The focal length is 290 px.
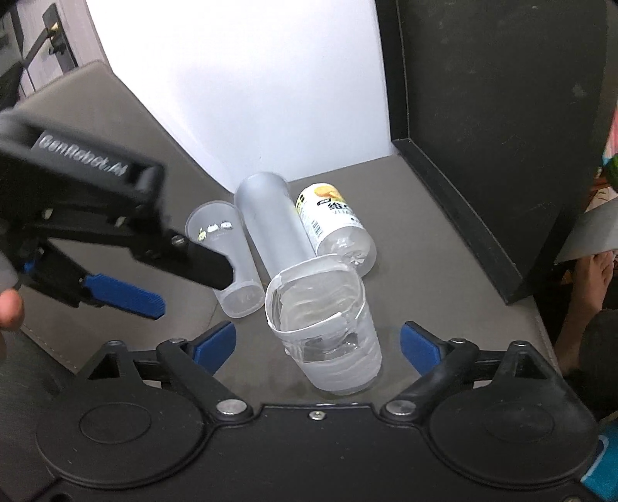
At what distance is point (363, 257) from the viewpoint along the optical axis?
0.967 feet

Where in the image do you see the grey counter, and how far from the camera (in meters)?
[444, 278], 0.275 meters

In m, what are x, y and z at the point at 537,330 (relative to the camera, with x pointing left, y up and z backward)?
(-0.202, -0.067, -0.202)

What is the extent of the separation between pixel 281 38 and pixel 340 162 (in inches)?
9.72

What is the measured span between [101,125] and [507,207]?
525 mm

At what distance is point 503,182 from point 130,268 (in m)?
0.432

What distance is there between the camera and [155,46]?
328mm

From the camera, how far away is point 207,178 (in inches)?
19.12

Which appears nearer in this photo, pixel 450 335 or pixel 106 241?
pixel 106 241

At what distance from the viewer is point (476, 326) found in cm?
22.9

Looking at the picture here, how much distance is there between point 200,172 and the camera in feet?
1.548

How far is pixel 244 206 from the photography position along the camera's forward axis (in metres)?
0.380

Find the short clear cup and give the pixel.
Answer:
(328, 328)

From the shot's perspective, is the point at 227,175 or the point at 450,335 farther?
the point at 227,175

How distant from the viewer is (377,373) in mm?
215

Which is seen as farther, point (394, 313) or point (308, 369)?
point (394, 313)

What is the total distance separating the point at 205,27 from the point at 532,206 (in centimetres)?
50.0

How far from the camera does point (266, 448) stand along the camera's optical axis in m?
0.045

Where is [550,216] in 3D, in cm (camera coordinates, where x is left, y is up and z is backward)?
(-19.2, 3.4, -18.0)
